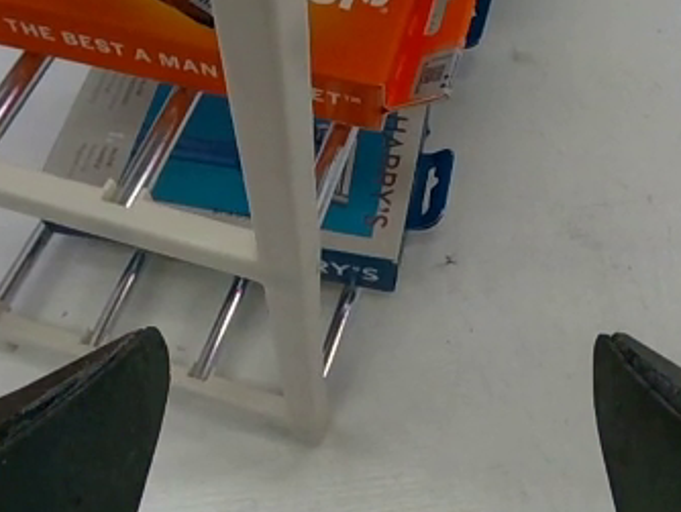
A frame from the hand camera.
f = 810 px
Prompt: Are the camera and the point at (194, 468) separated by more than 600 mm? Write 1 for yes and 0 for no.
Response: 0

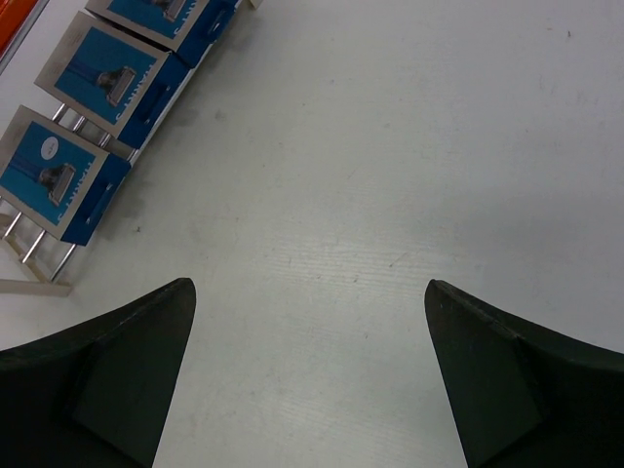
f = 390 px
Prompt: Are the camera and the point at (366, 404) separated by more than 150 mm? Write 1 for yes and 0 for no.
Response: 1

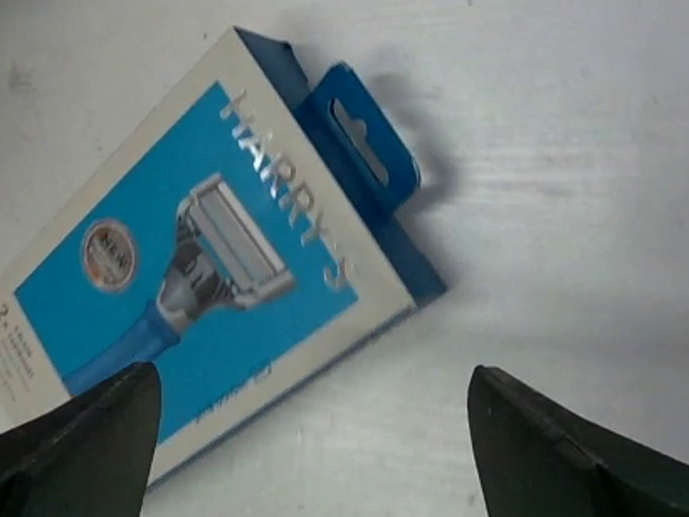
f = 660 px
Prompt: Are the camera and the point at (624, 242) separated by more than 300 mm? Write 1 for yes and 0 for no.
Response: 0

